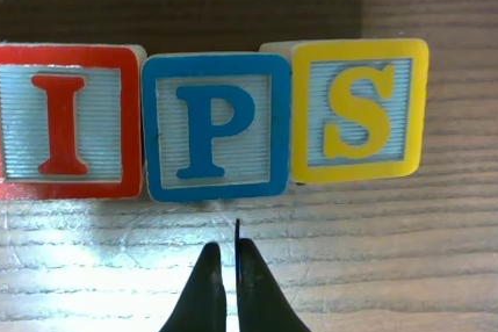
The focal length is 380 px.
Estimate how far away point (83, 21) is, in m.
0.10
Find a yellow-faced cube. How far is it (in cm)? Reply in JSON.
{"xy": [361, 76], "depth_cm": 7.7}
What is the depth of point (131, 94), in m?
0.07
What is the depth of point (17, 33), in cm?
9.5
